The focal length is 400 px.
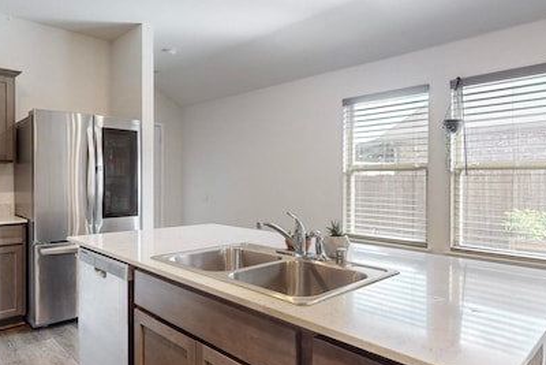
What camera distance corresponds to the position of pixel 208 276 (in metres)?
1.37

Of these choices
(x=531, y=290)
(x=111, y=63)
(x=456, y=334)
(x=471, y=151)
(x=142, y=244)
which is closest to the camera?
(x=456, y=334)

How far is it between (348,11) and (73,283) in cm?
327

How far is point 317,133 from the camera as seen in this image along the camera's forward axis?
4.49 meters

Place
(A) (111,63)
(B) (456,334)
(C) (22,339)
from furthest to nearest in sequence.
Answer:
(A) (111,63)
(C) (22,339)
(B) (456,334)

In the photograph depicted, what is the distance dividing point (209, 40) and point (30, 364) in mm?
3361

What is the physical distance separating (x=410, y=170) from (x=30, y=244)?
3365 mm

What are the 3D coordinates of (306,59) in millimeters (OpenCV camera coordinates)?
(325, -1291, 4257)

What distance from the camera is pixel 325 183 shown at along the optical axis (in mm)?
4418

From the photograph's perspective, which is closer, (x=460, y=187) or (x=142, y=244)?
(x=142, y=244)

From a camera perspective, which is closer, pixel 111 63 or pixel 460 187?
pixel 460 187

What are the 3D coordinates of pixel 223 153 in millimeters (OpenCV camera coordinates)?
(-733, -409, 5611)

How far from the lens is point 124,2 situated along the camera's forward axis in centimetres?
323

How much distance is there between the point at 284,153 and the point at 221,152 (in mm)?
1187

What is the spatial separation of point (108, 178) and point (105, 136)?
0.38 m

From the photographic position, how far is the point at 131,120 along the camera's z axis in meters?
3.60

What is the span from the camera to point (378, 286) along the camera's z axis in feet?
4.38

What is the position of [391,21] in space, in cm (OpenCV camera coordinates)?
(94, -132, 341)

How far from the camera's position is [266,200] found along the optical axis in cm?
504

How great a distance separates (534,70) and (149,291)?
3132 millimetres

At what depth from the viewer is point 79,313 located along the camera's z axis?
2053 millimetres

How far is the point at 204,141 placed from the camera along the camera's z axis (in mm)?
5901

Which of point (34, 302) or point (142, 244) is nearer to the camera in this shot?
point (142, 244)
